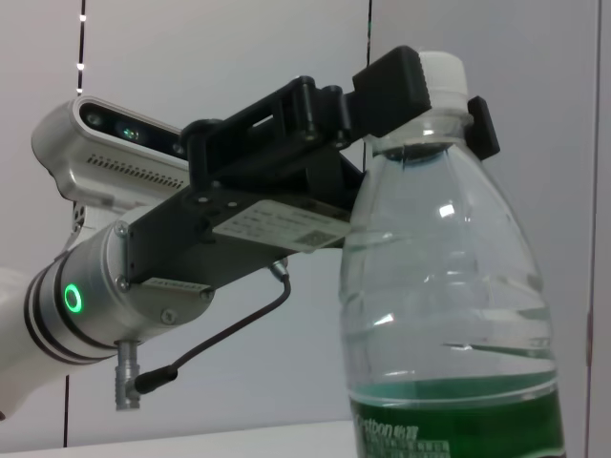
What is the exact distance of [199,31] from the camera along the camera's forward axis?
784mm

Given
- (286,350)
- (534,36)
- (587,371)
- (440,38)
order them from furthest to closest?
(286,350) → (440,38) → (534,36) → (587,371)

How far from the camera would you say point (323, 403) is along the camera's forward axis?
34.04 inches

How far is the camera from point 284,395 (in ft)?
2.76

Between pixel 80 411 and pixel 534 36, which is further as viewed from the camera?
pixel 80 411

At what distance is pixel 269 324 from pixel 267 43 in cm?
40.1

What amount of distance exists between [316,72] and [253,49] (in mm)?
100

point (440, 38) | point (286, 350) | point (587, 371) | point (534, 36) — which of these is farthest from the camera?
point (286, 350)

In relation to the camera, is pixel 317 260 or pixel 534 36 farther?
pixel 317 260

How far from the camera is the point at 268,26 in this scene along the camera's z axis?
0.82 metres

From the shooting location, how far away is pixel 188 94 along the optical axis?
0.78 m

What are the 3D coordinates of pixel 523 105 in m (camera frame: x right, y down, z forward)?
(0.215, -0.127, 0.594)

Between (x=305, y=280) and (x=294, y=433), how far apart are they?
0.21 meters

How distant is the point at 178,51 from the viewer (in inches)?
30.43

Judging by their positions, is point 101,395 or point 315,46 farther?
point 315,46

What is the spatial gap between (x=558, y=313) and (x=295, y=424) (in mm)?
443

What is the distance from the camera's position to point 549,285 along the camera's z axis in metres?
0.55

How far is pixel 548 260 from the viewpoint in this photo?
553 mm

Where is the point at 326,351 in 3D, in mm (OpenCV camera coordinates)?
(20, 182, 865)

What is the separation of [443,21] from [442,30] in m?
0.01

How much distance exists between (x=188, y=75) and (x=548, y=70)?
17.78 inches

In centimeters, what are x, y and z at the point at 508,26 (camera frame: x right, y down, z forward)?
(20.9, -21.8, 62.3)

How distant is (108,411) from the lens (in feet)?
2.45
